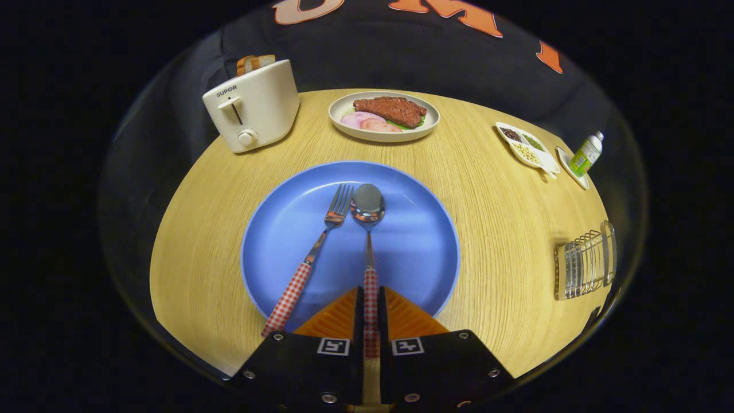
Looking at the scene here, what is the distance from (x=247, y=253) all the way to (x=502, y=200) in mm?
327

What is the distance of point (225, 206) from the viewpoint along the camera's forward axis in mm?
218

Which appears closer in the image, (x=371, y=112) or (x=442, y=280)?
(x=442, y=280)

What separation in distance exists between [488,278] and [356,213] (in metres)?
0.169

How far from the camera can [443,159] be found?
0.265m

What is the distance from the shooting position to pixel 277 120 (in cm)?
24.6

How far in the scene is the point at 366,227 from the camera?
19.6 centimetres

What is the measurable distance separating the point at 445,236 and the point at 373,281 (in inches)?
3.42

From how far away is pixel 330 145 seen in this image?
0.926 ft

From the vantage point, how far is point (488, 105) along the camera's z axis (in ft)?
1.491

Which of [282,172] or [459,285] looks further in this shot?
[282,172]

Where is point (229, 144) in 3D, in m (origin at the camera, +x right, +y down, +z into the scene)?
(-0.258, -0.146, 0.246)

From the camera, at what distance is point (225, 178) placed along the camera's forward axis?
0.810ft

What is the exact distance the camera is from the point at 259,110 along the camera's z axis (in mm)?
207

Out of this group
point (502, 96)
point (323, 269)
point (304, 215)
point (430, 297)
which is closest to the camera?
point (430, 297)

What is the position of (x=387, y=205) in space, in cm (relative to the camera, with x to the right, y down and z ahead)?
(1.8, -1.1, 20.8)

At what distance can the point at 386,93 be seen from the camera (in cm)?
34.8

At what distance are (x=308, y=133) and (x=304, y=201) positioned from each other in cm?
18.6

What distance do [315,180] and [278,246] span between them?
3.75 inches

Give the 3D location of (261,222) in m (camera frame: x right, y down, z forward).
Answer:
(-0.118, 0.010, 0.176)

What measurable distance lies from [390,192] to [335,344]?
0.602 feet

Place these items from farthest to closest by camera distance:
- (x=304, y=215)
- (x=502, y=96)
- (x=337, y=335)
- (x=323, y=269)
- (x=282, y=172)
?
(x=502, y=96), (x=282, y=172), (x=304, y=215), (x=323, y=269), (x=337, y=335)

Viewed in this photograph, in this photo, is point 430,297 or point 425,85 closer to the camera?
point 430,297
